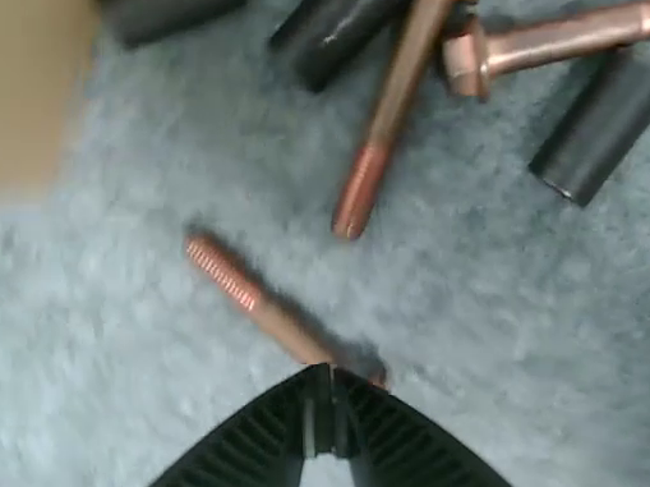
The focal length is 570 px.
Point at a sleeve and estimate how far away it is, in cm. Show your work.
Position in the image: (603, 127)
Edge pixels: (574, 104), (632, 147)
Size in pixels = sqrt((632 - 574)^2 + (147 - 104)^2) = 72 px
Real size ≈ 1.7 cm
Distance from the camera = focal length * real size / size in pixels = 570 * 1.7 / 72 = 13.5 cm
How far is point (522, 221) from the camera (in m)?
0.160
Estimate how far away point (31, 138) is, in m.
0.148
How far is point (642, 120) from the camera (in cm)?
13.6
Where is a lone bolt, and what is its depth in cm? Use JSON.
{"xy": [257, 309], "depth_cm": 16.8}
